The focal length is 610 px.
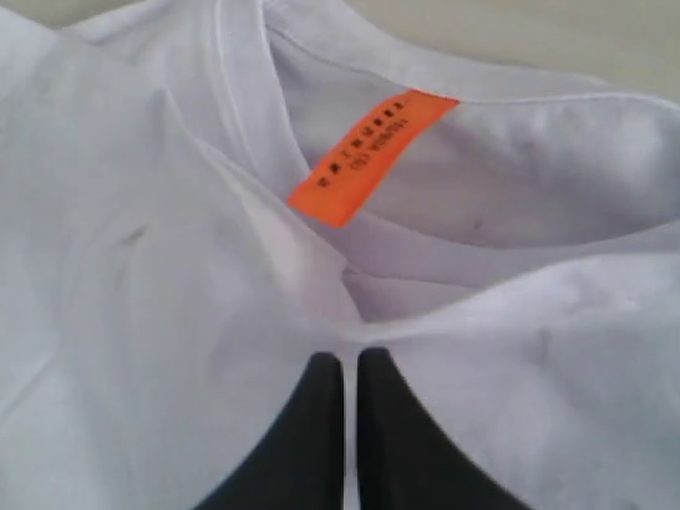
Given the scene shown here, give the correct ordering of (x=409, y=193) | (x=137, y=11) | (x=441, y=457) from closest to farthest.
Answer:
(x=441, y=457) → (x=409, y=193) → (x=137, y=11)

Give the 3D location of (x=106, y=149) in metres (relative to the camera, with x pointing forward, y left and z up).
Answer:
(0.220, 0.083, 0.038)

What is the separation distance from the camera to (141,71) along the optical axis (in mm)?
219

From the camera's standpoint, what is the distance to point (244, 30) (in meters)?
0.204

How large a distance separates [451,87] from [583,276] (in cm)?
6.4

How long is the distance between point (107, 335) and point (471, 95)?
137 millimetres

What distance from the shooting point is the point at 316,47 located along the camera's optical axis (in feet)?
0.648

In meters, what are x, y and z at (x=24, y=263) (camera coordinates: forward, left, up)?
(0.222, 0.113, -0.003)

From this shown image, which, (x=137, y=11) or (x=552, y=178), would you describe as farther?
(x=137, y=11)

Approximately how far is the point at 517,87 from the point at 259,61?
84mm

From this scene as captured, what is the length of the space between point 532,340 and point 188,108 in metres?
0.134

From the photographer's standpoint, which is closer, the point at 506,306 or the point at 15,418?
the point at 506,306

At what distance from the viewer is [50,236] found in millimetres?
221

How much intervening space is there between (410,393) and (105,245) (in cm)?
14.8

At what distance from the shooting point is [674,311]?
5.54 inches

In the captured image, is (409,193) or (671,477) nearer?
(671,477)

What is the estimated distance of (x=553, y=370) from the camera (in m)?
0.152

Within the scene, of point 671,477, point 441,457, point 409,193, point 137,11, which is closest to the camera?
point 441,457

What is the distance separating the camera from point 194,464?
0.593ft

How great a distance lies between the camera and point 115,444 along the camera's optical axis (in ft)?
0.637

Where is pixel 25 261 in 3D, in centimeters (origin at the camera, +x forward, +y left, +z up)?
(22.2, 11.2, -0.2)

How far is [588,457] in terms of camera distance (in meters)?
0.145
